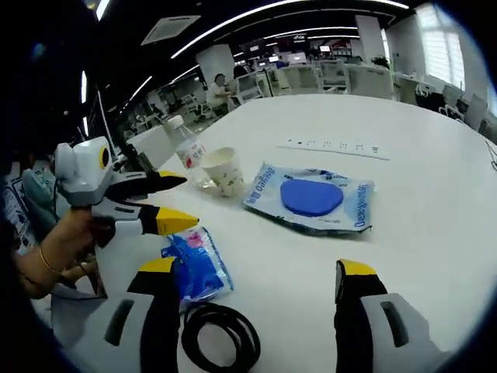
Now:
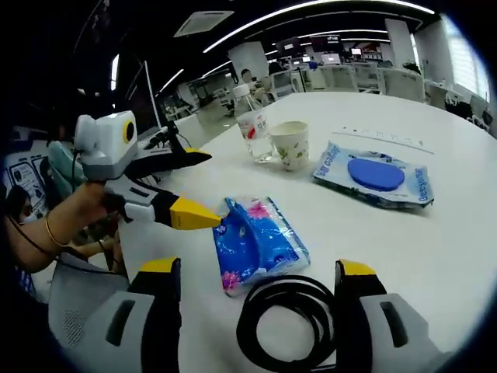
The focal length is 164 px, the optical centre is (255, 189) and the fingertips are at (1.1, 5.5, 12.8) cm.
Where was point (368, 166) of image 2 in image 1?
[301, 189]
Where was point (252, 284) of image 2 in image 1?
[188, 306]
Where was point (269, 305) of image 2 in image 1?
[204, 321]
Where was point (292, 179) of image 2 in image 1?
[226, 206]
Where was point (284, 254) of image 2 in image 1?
[212, 281]
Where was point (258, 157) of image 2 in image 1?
[200, 182]
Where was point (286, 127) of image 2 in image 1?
[216, 156]
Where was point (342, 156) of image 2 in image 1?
[276, 178]
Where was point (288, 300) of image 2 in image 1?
[217, 319]
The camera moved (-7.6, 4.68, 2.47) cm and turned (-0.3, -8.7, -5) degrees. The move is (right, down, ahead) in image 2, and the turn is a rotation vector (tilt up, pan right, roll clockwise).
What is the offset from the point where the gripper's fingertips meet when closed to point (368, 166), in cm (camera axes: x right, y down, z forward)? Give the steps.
Same point in image 1: (301, 189)
Lens distortion: too large to triangulate
Depth by eye ≈ 23.7 cm
Right of the camera ≈ 19.9 cm
Down from the camera ≈ -4.1 cm
Offset = (right, down, depth) − fingertips = (19.9, -4.1, 23.7) − (1.1, 5.5, 12.8) = (18.8, -9.6, 10.9) cm
Between the fingers? no
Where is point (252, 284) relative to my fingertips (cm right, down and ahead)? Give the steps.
Same point in image 1: (188, 306)
Lens distortion: too large to triangulate
Depth by eye ≈ 15.5 cm
Right of the camera ≈ -0.3 cm
Down from the camera ≈ 10.2 cm
Offset = (right, down, depth) − fingertips = (-0.3, 10.2, 15.5) − (1.1, 5.5, 12.8) = (-1.4, 4.7, 2.7) cm
Between the fingers? no
